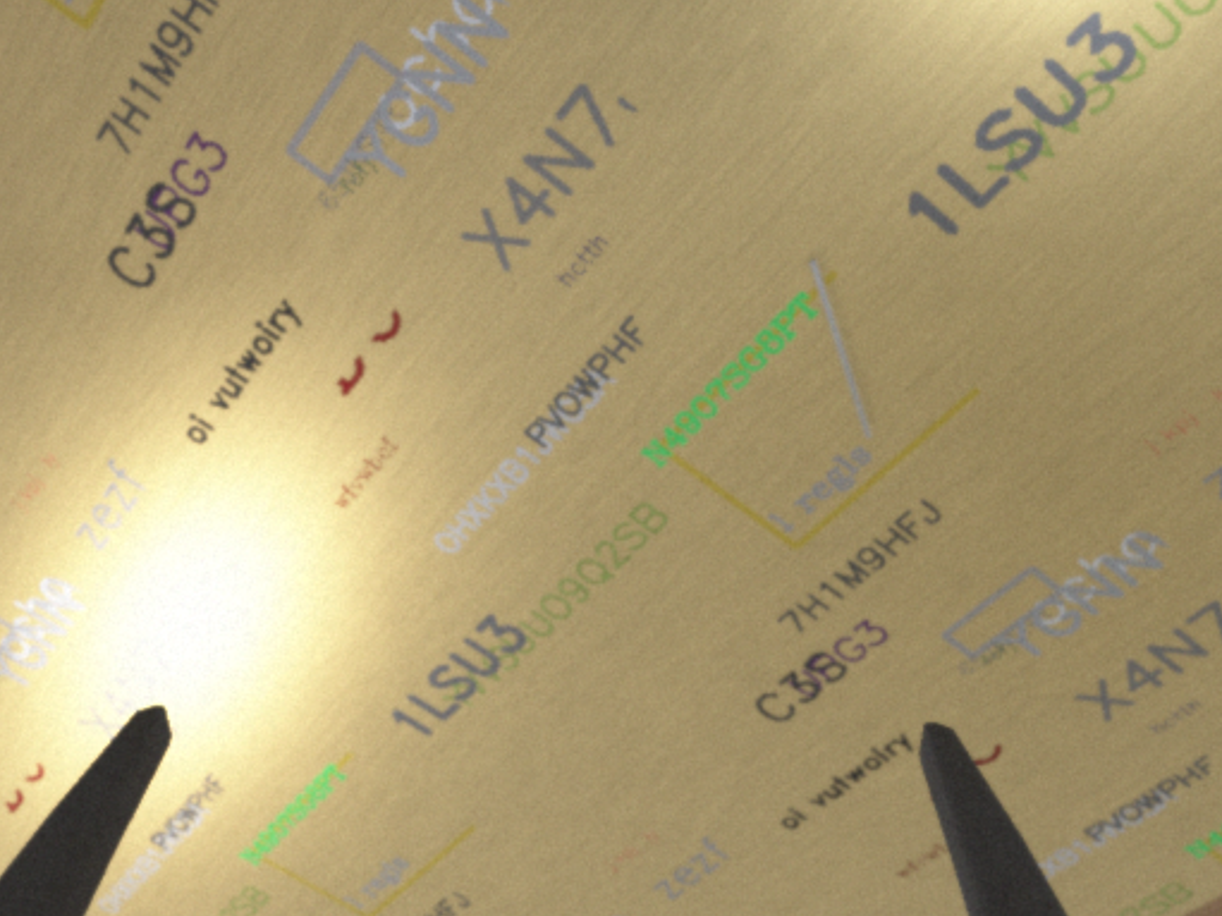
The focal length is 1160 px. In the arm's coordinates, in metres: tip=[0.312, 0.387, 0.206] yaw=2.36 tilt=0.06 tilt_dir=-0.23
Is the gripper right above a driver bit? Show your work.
Driver bit: pixel (840, 347)
Spot straight below the gripper: (642, 124)
Offset right in the picture ≈ 0.075 m
Offset up in the picture ≈ -0.081 m
Picture right, in the arm's axes = (cos(yaw), sin(yaw)) = (cos(2.36), sin(2.36)) = (-0.710, 0.704)
Picture up, in the arm's axes = (-sin(yaw), cos(yaw)) = (-0.704, -0.710)
Move = offset right * picture right + offset up * picture up = 0.075 * (-0.710, 0.704) + (-0.081) * (-0.704, -0.710) = (0.004, 0.110) m
New position = tip + move = (0.312, 0.387) + (0.004, 0.110) = (0.316, 0.497) m
Distance to move = sqrt(0.004^2 + 0.110^2) = 0.110 m
Lined up (within 0.02 m)? 0.110 >= 0.02, so no
